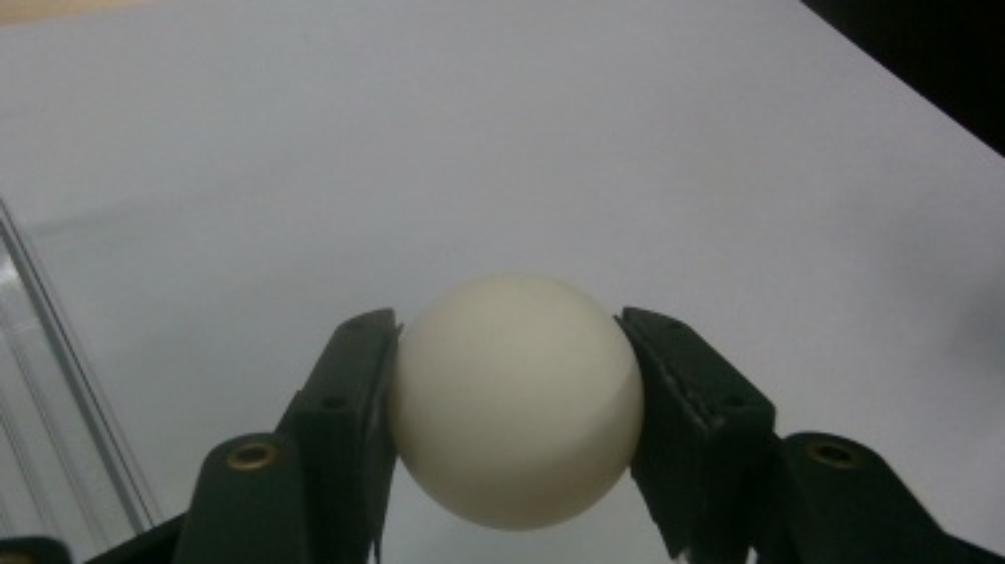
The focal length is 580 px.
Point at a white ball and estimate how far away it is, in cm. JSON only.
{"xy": [482, 458], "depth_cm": 7.7}
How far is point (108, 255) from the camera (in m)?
0.224
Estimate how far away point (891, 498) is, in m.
0.060
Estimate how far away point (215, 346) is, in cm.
21.6
